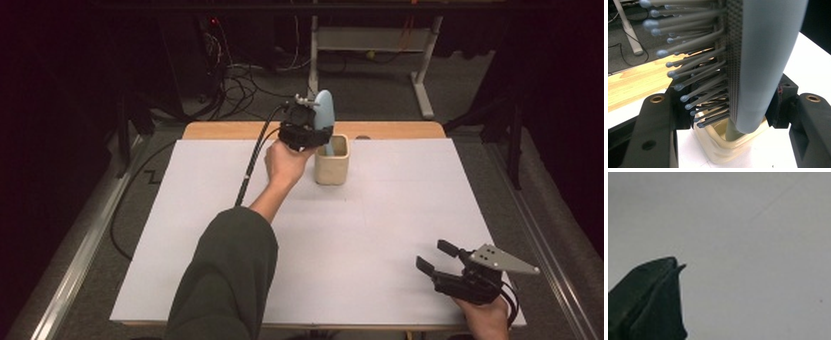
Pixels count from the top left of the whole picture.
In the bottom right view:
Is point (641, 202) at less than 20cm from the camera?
No.
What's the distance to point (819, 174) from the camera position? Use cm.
27.3
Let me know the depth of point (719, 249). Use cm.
22.8
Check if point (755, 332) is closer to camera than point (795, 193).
Yes.
